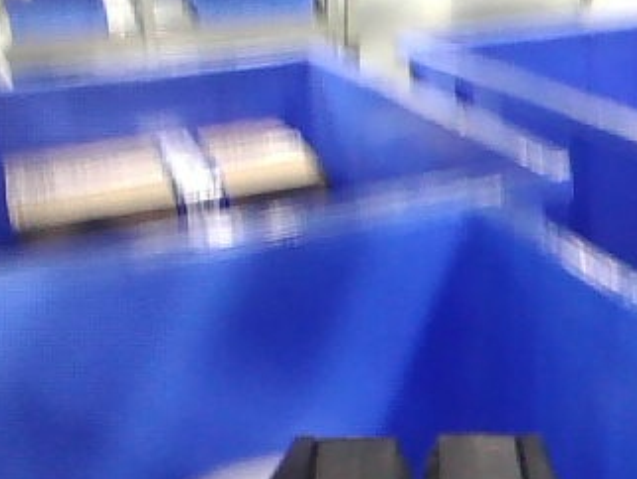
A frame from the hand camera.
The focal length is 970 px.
### Of the point at (x=2, y=406) and the point at (x=535, y=80), is the latter farther from the camera?
yep

### How far back from the lens is the point at (x=186, y=458)? (in cm) Digits only.
51.8

### Estimate how far the point at (x=2, y=406) lies from the point at (x=533, y=34) in the physical scene. (in cm) Digits only.
73.0

### Tell me the distance from the viewpoint to the point at (x=240, y=291). (in cm) Digits only.
49.8

### So how far away from us is the point at (x=541, y=394) in this picture? (in cm) Digits only.
49.5

### How far away from the viewer does the point at (x=533, y=34) sit? (in cm) Digits only.
102.5

### How much distance separates the camera from the point at (x=90, y=392)? (in cm) Digits only.
48.7

